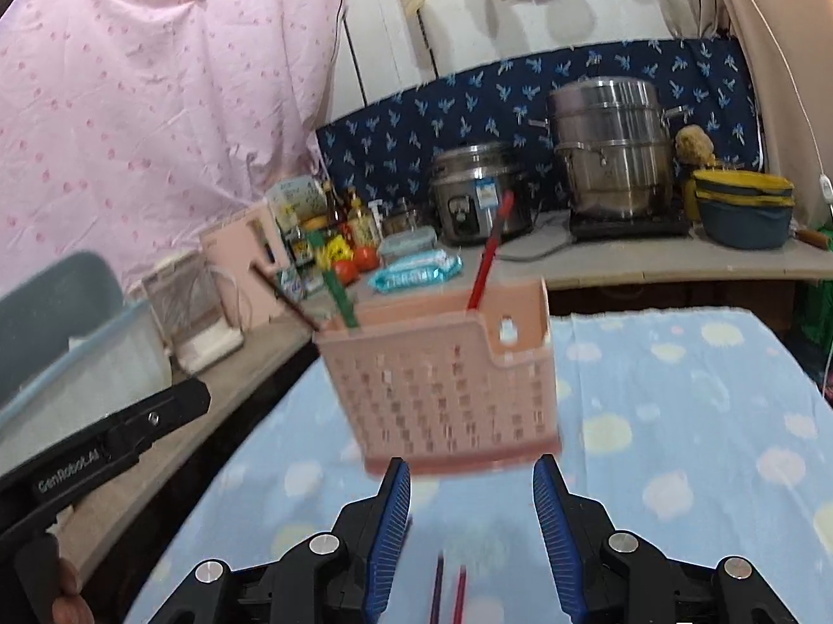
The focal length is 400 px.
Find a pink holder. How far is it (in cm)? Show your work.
Position in the image: (443, 387)
Edge pixels: (337, 394), (554, 368)
Size in the image = √((554 - 337)² + (394 - 368)²) = 219 px
Real size ≈ 17.7 cm
Depth = focal length · real size / size in the image = 400 · 17.7 / 219 = 32.3 cm
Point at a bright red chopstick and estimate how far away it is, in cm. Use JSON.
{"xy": [461, 582], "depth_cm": 24.7}
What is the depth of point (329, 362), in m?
0.303
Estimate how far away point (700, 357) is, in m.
0.410
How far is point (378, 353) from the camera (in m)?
0.291
